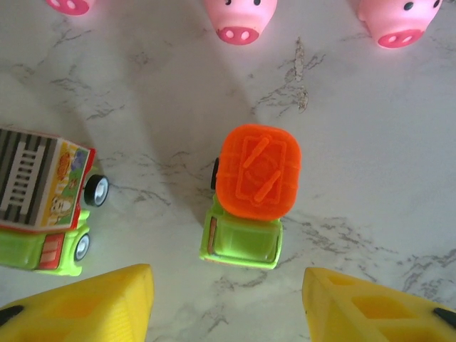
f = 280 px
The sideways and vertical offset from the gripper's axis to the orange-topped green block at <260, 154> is 9 millimeters to the right and 42 millimeters up.
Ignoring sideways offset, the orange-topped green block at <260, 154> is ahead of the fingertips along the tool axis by 8 millimeters.
